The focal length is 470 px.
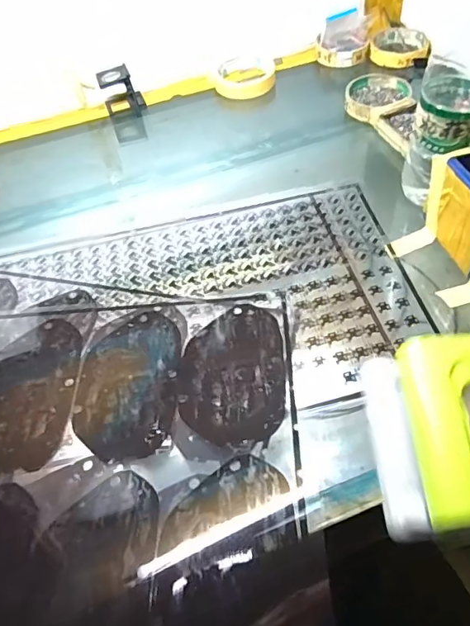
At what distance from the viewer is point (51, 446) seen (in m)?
0.386

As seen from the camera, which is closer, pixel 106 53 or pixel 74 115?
pixel 74 115

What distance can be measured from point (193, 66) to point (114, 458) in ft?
2.505

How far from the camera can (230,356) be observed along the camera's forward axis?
1.350ft

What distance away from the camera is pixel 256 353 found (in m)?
0.407

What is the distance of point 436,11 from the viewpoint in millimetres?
672

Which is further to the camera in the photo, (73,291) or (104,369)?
(73,291)

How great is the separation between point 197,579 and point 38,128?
66.3 centimetres

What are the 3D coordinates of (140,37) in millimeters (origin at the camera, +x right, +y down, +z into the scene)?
(-169, -496, 844)

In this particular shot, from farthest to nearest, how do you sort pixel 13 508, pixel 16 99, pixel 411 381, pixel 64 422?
pixel 16 99, pixel 64 422, pixel 13 508, pixel 411 381

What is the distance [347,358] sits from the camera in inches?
15.81

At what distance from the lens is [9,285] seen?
0.501 metres

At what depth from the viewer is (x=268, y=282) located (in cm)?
46.3

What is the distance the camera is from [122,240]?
0.526 metres

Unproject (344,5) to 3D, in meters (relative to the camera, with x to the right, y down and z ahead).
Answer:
(0.180, -0.504, 0.756)

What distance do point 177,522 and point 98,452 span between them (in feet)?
0.309

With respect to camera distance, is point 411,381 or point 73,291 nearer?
point 411,381

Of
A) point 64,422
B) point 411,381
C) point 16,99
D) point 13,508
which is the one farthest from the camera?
point 16,99

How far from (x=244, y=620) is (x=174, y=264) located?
1.051ft

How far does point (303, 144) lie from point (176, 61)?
283 mm

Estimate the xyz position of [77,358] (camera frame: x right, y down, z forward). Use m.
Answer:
(-0.142, 0.041, 0.434)

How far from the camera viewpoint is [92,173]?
2.631 ft

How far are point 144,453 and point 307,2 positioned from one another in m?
0.789
